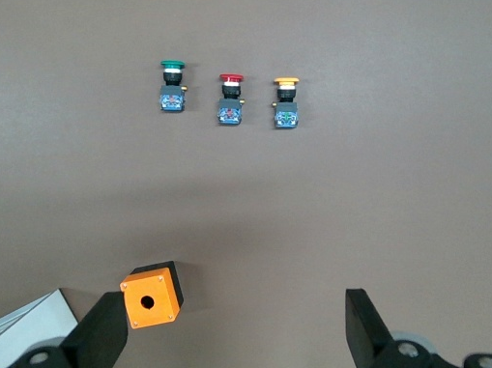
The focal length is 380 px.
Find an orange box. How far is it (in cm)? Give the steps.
Position in the image: (152, 289)
Edge pixels: (145, 267), (159, 324)
Apparent size = sqrt((159 - 145)^2 + (324 - 267)^2) = 59 px
Actual size: about 9.6 cm
Depth = focal length * actual size / apparent size = 380 * 9.6 / 59 = 61.8 cm
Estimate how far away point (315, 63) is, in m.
0.602
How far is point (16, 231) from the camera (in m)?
0.650
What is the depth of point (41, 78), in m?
0.619
